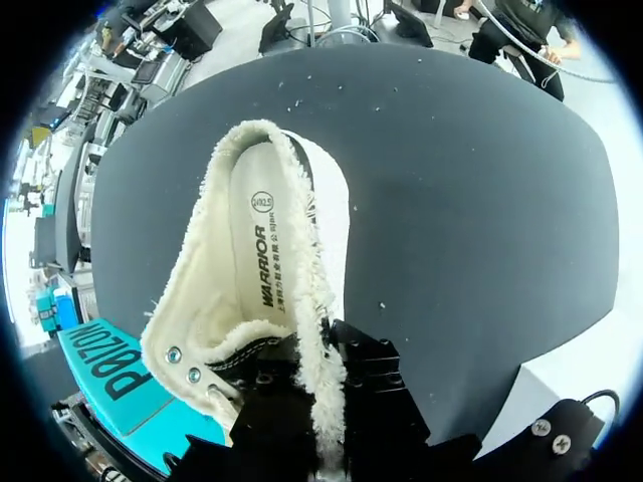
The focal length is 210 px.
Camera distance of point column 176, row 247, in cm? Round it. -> 20 cm
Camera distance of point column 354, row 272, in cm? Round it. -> 17 cm
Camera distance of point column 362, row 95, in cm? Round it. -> 16 cm
